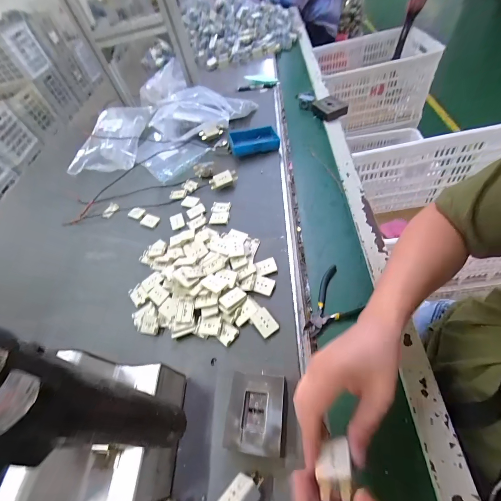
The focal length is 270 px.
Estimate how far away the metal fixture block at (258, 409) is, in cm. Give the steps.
Edge pixels: (254, 374), (254, 456)
Actual span ≈ 9.9 cm
Span in pixels = 456 − 374 = 82 px
Depth = focal length × actual span ÷ span in pixels = 270 × 9.9 ÷ 82 = 32.6 cm
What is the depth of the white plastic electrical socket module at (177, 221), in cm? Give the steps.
Edge pixels: (175, 214), (179, 229)
Actual span ≈ 3.3 cm
Span in pixels = √((179 − 175)² + (229 − 214)²) = 16 px
Depth = focal length × actual span ÷ span in pixels = 270 × 3.3 ÷ 16 = 55.7 cm
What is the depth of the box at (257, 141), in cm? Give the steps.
Edge pixels: (229, 145), (279, 137)
Actual span ≈ 12.2 cm
Span in pixels = √((279 − 229)² + (145 − 137)²) = 51 px
Depth = focal length × actual span ÷ span in pixels = 270 × 12.2 ÷ 51 = 64.6 cm
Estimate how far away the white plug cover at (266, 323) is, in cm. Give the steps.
Edge pixels: (255, 311), (273, 334)
Actual span ≈ 4.2 cm
Span in pixels = √((273 − 255)² + (334 − 311)²) = 29 px
Depth = focal length × actual span ÷ span in pixels = 270 × 4.2 ÷ 29 = 39.1 cm
